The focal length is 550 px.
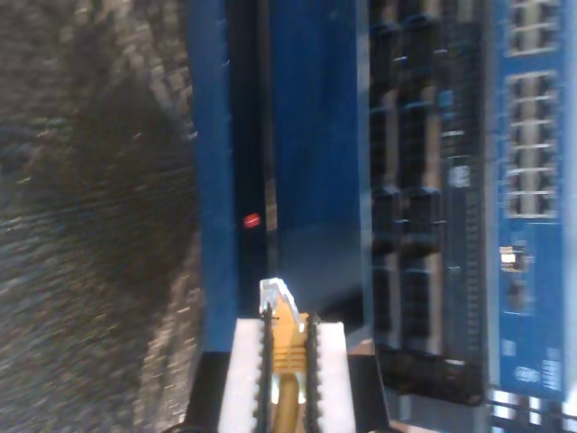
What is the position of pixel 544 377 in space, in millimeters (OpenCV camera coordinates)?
(160, 104, 355)

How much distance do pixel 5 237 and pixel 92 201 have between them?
5.3 centimetres

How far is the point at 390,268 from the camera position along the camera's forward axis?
0.39 meters

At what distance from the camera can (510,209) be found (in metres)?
0.35

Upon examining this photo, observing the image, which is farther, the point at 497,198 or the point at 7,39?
the point at 497,198

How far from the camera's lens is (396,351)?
1.302 ft

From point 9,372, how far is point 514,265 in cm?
30.0

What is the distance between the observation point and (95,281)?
33.0cm

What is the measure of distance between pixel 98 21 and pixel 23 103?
70 mm

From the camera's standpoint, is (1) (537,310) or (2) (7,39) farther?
(1) (537,310)

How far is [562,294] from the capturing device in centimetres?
34.3

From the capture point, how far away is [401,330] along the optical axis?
15.47 inches

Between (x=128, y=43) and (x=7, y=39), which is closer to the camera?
(x=7, y=39)

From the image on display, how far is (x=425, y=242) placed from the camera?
375 millimetres

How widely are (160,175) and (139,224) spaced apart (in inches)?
1.45

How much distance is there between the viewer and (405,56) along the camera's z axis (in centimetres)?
37.1

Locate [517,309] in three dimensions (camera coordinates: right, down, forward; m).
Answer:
(0.144, 0.061, 0.357)
